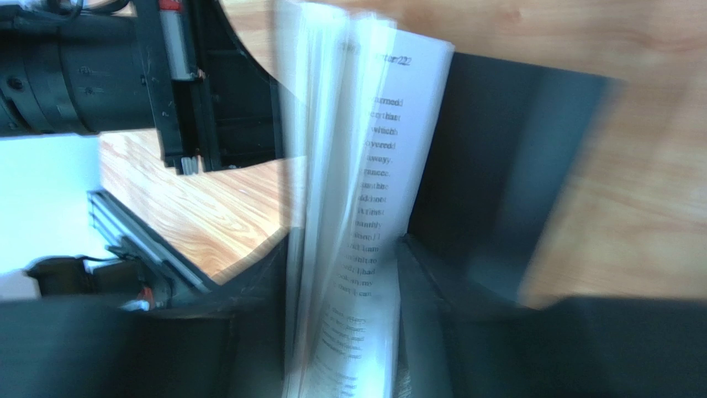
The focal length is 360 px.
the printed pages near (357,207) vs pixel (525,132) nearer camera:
the printed pages near (357,207)
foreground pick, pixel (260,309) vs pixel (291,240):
pixel (260,309)
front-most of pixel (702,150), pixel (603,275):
pixel (702,150)
